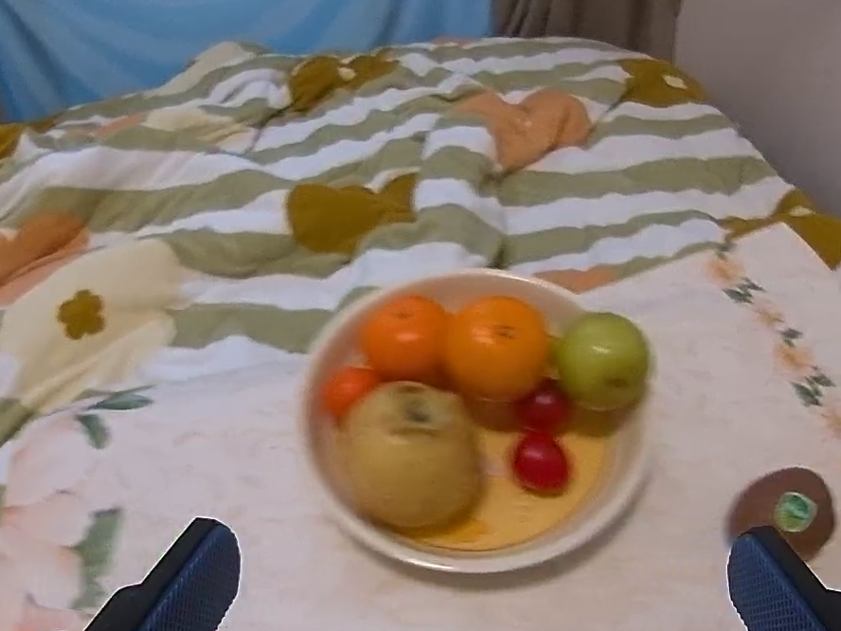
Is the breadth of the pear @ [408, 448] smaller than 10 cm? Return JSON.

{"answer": true}

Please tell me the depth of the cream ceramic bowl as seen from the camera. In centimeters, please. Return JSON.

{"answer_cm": 34.6}

